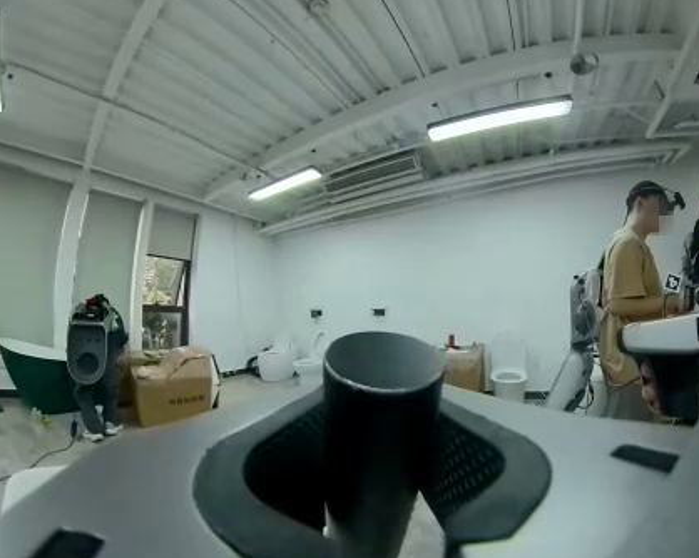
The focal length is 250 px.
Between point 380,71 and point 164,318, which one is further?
point 164,318

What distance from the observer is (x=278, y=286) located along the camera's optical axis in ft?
14.694

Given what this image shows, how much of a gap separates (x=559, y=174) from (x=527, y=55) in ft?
4.987

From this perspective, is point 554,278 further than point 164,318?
No

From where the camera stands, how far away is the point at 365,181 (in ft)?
9.183

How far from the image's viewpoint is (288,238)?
175.34 inches

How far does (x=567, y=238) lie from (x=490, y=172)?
113.4cm

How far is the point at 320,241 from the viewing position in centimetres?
403.0

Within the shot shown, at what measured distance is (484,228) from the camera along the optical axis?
270.6cm

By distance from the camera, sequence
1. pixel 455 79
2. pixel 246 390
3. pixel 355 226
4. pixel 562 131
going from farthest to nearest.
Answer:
pixel 355 226, pixel 246 390, pixel 562 131, pixel 455 79

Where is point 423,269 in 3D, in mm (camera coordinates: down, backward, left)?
(-111, -3084, -936)

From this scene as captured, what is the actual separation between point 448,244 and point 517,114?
5.646 feet

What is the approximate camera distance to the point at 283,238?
14.846 ft

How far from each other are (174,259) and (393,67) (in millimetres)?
3596

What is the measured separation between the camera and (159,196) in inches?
115.14

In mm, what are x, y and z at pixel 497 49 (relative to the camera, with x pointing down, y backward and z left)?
(-1622, -1199, -1029)

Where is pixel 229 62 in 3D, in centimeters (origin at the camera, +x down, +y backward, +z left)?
(-153.1, -136.0, 88.6)

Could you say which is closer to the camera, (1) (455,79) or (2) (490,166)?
(1) (455,79)

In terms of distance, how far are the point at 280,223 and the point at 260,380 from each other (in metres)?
2.432

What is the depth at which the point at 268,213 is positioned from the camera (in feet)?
13.750

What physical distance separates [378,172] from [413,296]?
157.9cm

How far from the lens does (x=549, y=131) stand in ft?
6.193

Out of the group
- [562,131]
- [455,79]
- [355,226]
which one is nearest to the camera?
[455,79]
